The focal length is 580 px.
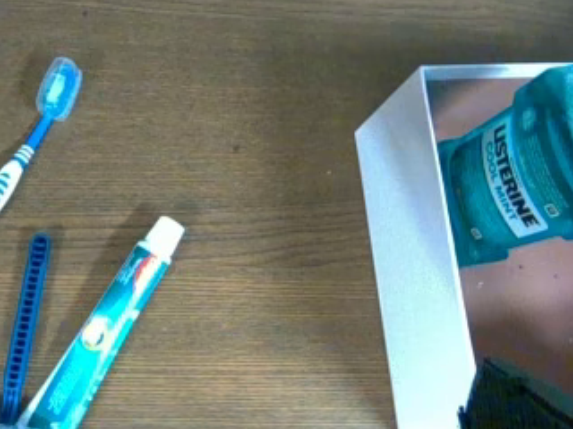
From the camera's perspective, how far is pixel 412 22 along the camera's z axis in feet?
1.383

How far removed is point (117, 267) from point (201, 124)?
105 mm

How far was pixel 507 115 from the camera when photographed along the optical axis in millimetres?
287

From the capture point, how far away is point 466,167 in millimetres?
313

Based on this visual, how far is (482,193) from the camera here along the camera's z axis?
30.5 cm

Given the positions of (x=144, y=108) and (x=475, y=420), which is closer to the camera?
(x=475, y=420)

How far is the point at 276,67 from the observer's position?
1.275 ft

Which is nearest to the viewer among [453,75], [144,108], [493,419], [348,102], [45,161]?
[493,419]

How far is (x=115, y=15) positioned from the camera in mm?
371

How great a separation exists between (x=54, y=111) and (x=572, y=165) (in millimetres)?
269

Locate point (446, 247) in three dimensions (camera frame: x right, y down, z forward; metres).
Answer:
(0.073, 0.015, 0.286)

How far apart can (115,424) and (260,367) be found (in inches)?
3.42

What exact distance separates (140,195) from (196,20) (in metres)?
0.129

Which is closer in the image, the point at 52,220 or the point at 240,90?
the point at 52,220

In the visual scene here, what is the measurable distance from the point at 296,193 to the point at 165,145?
87 millimetres

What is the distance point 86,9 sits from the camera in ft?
1.204

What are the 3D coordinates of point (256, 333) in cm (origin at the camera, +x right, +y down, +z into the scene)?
(-1.8, 6.9, 34.4)

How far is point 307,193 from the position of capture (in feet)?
1.220

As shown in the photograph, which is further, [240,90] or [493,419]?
[240,90]

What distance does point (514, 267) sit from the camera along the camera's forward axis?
15.40 inches

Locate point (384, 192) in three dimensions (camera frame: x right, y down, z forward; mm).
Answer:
(54, -13, 348)

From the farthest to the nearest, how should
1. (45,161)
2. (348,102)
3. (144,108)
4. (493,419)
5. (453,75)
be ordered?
(348,102), (144,108), (45,161), (453,75), (493,419)

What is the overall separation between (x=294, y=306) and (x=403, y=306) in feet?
0.203
